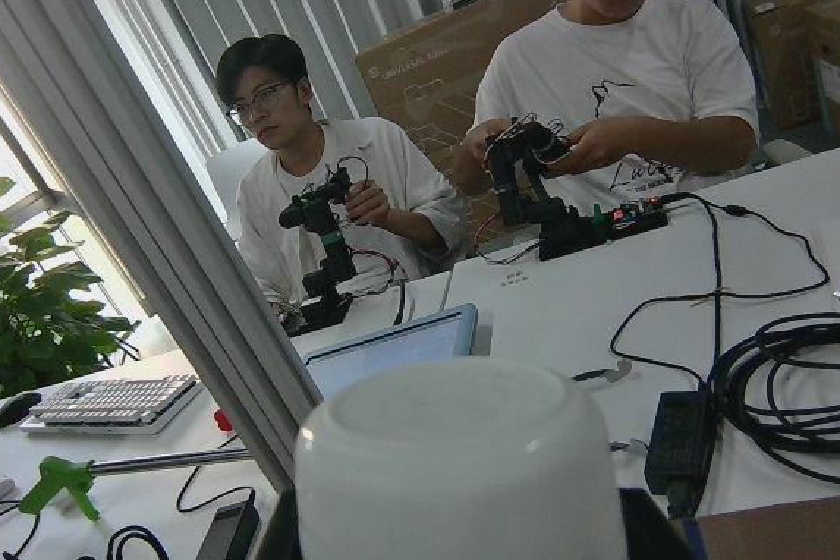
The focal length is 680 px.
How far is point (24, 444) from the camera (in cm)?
130.0
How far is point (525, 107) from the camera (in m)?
1.44
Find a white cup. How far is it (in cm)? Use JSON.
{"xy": [458, 496], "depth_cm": 10.4}
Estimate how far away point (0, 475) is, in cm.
122.2
